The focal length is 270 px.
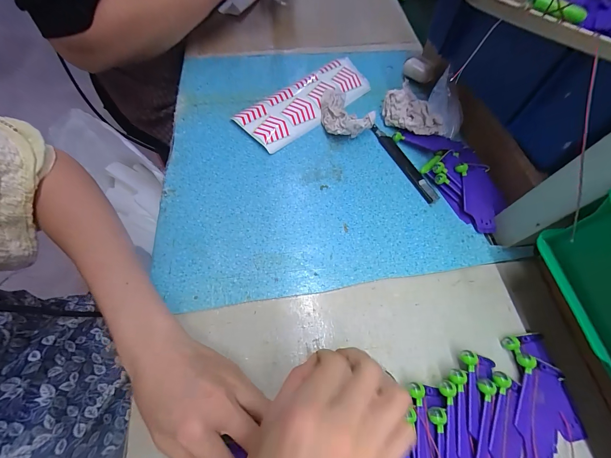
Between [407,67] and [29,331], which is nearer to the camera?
[29,331]

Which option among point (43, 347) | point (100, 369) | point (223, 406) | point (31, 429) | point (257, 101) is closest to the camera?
point (223, 406)

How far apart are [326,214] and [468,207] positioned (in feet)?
0.58

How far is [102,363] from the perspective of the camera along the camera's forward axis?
0.34 m

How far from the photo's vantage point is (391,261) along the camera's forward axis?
1.017ft

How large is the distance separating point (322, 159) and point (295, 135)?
0.184 ft

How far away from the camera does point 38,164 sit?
24.3cm

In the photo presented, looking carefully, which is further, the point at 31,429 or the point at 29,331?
the point at 29,331

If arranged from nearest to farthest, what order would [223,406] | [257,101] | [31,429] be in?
[223,406]
[31,429]
[257,101]

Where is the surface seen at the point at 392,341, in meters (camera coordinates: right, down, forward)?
(0.089, 0.116, 0.273)

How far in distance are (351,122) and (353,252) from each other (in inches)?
7.01

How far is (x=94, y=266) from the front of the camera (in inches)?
9.77

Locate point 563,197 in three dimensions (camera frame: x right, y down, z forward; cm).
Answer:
(23.9, -2.9, 24.5)

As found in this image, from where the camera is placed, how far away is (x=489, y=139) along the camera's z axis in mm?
341

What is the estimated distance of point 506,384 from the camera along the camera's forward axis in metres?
0.24

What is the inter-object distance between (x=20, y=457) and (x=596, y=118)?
59.1cm

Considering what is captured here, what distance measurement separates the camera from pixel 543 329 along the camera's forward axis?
0.898 ft

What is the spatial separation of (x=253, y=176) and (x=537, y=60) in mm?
323

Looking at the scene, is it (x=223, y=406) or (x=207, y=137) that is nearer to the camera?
(x=223, y=406)

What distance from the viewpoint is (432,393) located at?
0.24 m

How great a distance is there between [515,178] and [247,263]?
1.100 feet

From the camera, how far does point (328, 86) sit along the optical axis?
414 mm

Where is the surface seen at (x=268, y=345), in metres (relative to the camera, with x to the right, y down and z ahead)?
(-0.038, 0.117, 0.267)
